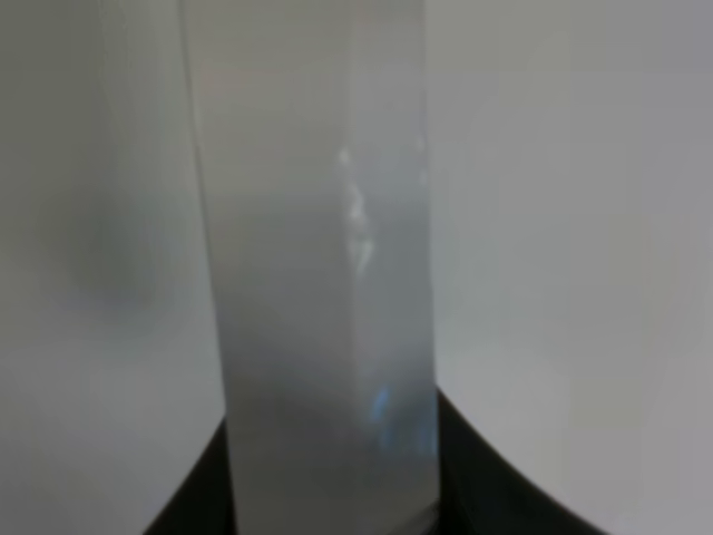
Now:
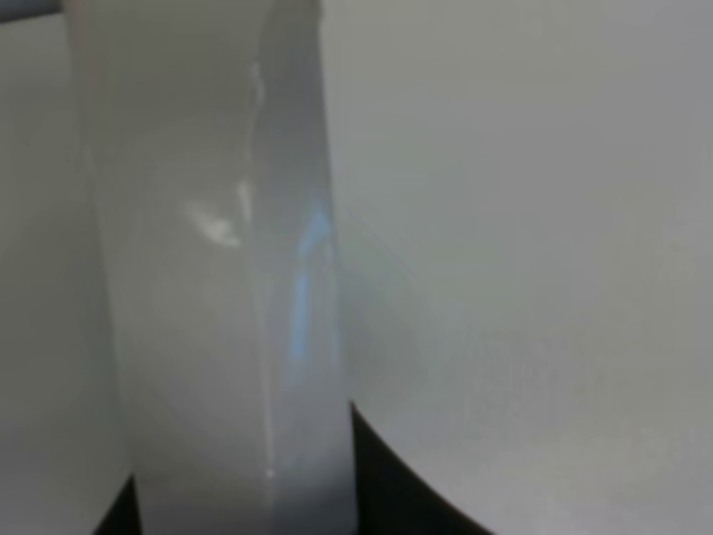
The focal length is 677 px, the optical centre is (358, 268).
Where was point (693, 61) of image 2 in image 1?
out of view
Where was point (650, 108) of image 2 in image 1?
out of view
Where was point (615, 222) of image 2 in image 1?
out of view
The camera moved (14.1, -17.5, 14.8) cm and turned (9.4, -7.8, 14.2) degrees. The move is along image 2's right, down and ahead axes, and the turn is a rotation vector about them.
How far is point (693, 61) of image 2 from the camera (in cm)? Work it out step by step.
Same point in image 1: out of view, so can't triangulate
Estimated depth: about 19.0 cm
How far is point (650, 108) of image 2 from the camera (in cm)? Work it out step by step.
Same point in image 1: out of view, so can't triangulate
Estimated depth: about 18.8 cm
